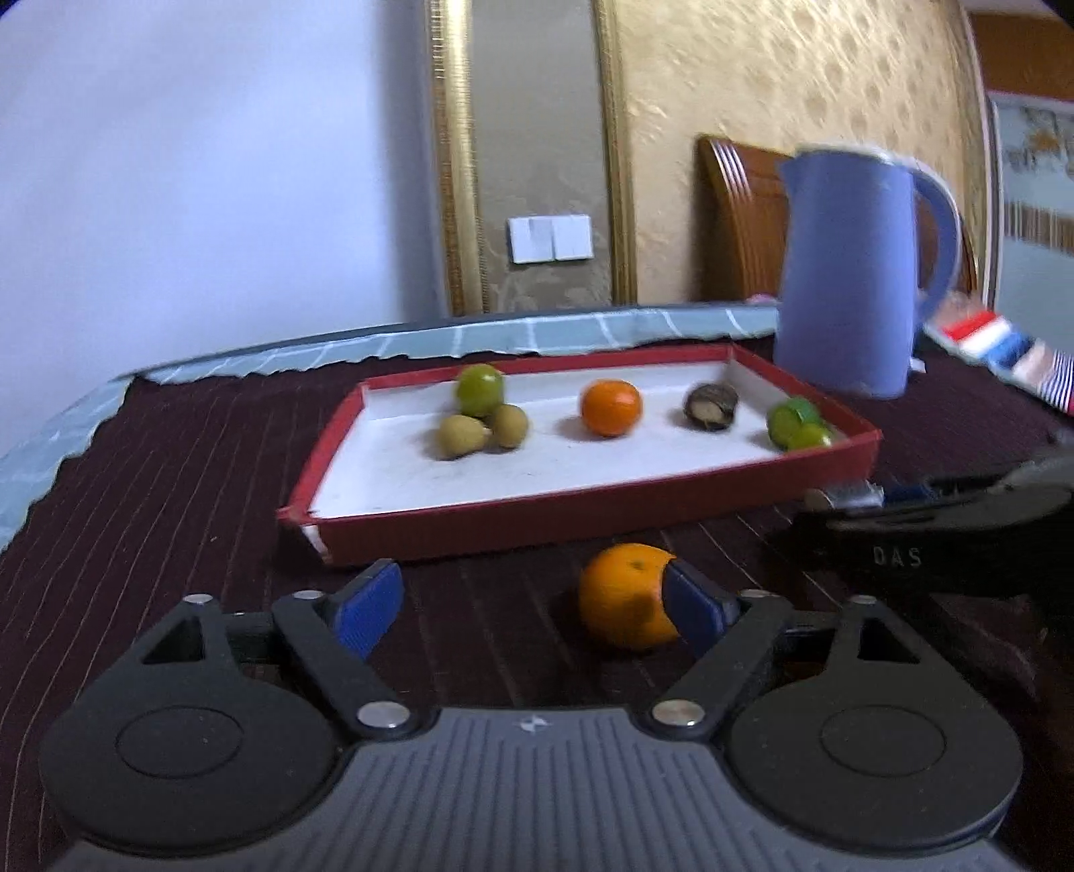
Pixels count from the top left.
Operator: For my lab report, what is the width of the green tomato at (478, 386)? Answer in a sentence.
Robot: A grasp on the green tomato at (478, 386) requires a jaw opening of about 3.1cm.
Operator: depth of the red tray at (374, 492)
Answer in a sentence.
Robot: In camera coordinates, the red tray at (374, 492) has a depth of 28.7cm.
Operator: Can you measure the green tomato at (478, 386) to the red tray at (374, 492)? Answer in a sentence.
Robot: The red tray at (374, 492) lies at a distance from the green tomato at (478, 386) of about 9.2cm.
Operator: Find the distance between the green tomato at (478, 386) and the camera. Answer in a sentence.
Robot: Looking through the camera, the green tomato at (478, 386) is about 31.4cm away.
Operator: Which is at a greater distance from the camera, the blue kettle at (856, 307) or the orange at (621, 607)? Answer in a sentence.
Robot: Of the blue kettle at (856, 307) and the orange at (621, 607), the one with the larger depth is the blue kettle.
